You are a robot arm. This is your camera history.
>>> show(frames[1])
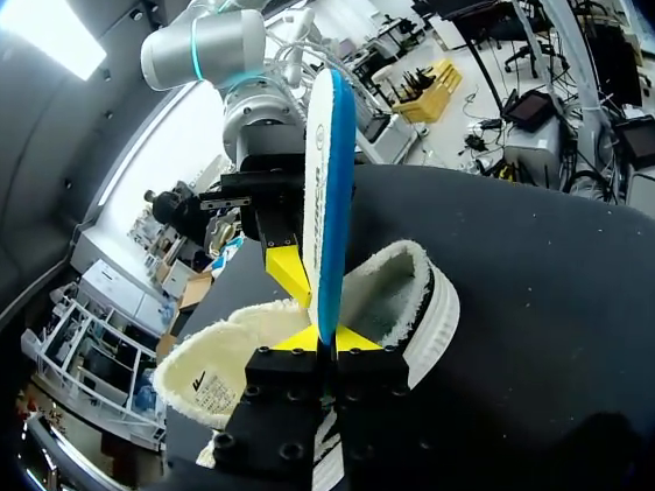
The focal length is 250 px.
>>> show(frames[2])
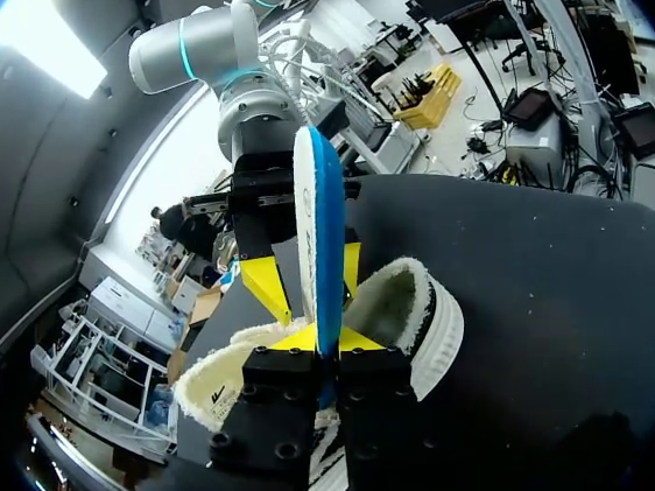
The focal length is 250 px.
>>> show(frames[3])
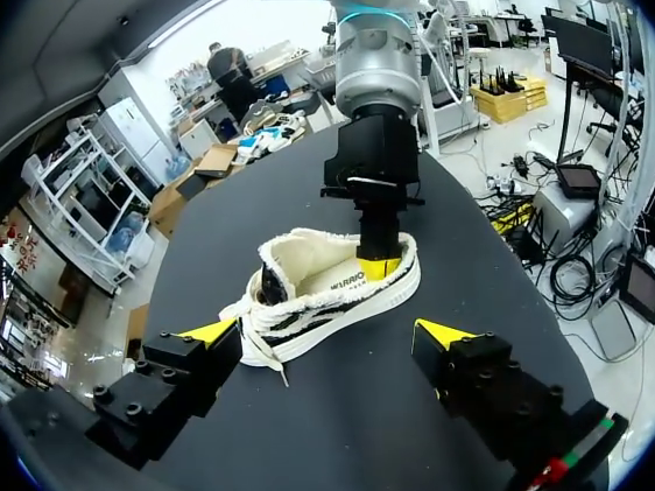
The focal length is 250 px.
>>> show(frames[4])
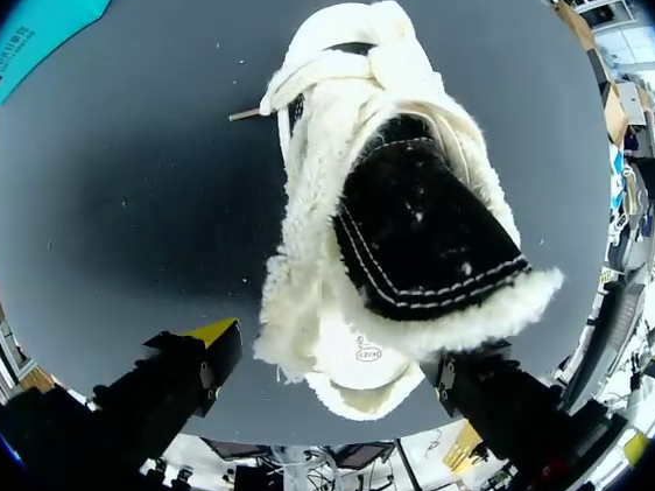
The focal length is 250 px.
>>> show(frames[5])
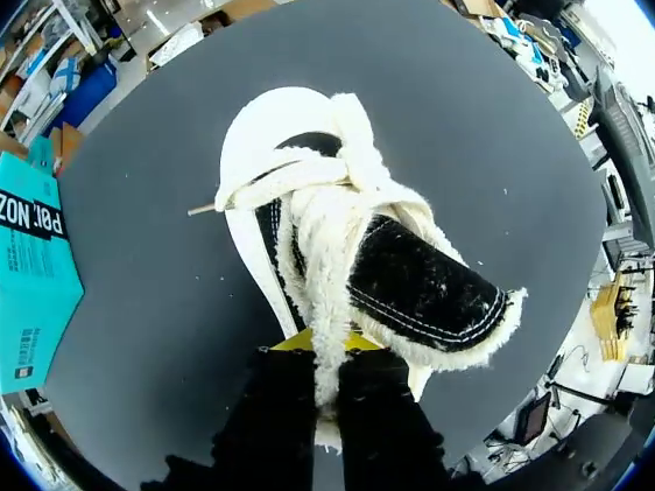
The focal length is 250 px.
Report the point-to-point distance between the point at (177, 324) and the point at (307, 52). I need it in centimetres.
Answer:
roughly 34.5 cm
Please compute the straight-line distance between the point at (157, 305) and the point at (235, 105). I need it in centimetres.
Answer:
roughly 22.9 cm
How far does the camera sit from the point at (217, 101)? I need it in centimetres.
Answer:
roughly 22.8 cm
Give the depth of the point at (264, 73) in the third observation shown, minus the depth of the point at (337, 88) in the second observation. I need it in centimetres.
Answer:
174.8 cm
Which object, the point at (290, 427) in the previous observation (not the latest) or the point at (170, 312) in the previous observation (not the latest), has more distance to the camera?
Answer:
the point at (290, 427) in the previous observation (not the latest)
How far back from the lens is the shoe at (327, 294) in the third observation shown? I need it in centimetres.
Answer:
roughly 20.5 cm
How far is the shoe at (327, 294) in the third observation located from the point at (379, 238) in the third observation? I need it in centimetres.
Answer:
roughly 8.2 cm
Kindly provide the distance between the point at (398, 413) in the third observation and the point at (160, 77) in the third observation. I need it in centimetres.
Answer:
roughly 545.1 cm
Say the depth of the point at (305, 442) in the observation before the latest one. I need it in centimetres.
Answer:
roughly 20.3 cm
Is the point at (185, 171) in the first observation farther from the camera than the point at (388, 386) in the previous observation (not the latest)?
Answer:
yes
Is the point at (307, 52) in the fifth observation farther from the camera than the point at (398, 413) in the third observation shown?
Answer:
yes
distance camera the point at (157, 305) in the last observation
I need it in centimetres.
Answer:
roughly 19.9 cm
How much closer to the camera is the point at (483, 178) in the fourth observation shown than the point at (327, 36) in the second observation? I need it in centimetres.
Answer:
390.4 cm
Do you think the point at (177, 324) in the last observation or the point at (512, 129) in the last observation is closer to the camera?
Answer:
the point at (177, 324) in the last observation
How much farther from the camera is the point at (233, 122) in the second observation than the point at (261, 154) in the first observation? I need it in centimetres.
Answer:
2.8 cm
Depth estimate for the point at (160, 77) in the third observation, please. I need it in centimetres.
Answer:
roughly 303.4 cm
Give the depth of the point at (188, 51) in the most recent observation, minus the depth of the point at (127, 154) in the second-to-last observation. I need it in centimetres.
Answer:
11.5 cm
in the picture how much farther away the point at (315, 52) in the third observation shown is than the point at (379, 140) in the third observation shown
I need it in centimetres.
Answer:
roughly 322.9 cm
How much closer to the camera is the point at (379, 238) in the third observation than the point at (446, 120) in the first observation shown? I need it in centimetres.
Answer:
142.6 cm
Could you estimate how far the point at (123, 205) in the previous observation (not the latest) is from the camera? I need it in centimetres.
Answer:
roughly 13.4 cm
